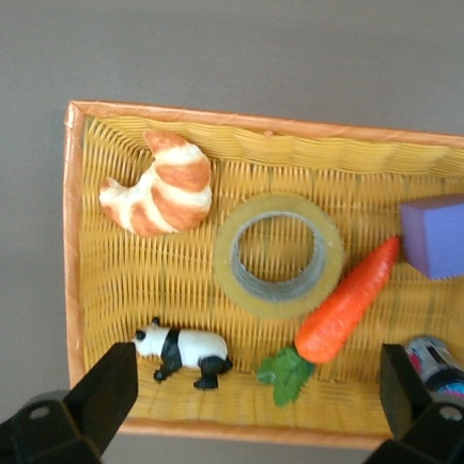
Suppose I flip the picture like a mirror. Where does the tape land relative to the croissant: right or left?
Left

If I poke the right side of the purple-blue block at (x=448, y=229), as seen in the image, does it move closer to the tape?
Yes

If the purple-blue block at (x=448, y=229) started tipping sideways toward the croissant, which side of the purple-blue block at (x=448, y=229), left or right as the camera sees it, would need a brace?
Left

